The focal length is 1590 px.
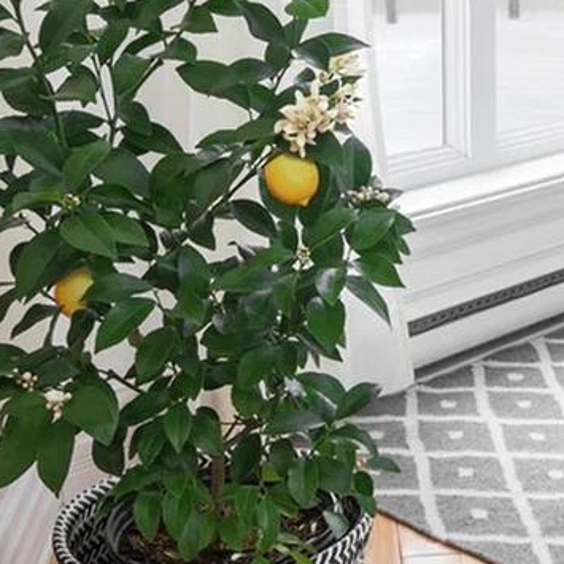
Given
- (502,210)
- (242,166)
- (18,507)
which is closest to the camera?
(242,166)

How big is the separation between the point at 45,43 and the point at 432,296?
66.0 inches

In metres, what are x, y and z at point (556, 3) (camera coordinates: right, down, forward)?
(0.65, -0.65, 3.70)

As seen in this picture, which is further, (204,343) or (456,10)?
(456,10)

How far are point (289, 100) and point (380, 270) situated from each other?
199 mm

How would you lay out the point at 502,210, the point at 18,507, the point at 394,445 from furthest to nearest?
1. the point at 502,210
2. the point at 394,445
3. the point at 18,507

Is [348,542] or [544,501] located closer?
[348,542]

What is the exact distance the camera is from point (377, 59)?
10.6 feet

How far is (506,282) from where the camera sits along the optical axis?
3361 mm

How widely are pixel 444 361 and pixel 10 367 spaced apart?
1.74 metres

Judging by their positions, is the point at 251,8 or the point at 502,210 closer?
the point at 251,8

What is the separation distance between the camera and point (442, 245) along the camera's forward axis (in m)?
3.21

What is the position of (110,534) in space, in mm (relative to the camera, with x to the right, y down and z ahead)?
(-192, 282, 1796)

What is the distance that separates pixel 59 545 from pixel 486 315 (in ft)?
5.65

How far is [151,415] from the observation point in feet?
5.37

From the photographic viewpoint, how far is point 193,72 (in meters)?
1.67

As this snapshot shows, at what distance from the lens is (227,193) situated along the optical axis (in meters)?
1.61

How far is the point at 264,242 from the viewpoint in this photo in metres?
2.72

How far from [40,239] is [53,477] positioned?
0.24 meters

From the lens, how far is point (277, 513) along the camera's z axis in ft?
5.31

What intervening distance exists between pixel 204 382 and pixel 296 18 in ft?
1.27

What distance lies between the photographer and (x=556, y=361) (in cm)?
325

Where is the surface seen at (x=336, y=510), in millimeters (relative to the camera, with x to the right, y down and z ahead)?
(59, 251, 1752)
